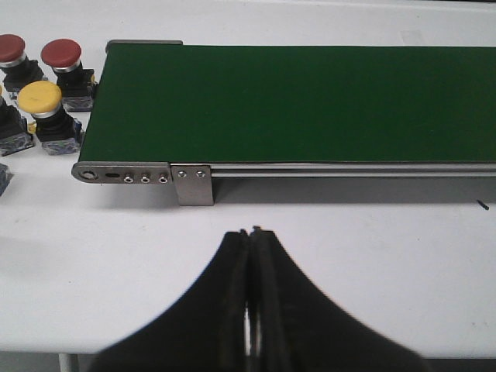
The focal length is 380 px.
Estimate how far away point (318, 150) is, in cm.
33.0
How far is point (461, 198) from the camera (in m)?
0.389
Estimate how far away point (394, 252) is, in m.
0.355
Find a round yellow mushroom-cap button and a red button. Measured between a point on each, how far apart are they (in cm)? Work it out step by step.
Round yellow mushroom-cap button: at (40, 97), depth ≈ 34.6 cm
Red button: at (60, 53), depth ≈ 37.8 cm
Difference in the image plane ≈ 4.9 cm
Depth difference = 37.8 - 34.6 = 3.2 cm
Straight-line distance = √(difference in the image plane² + depth difference²) = √(4.9² + 3.2²) = 5.9 cm
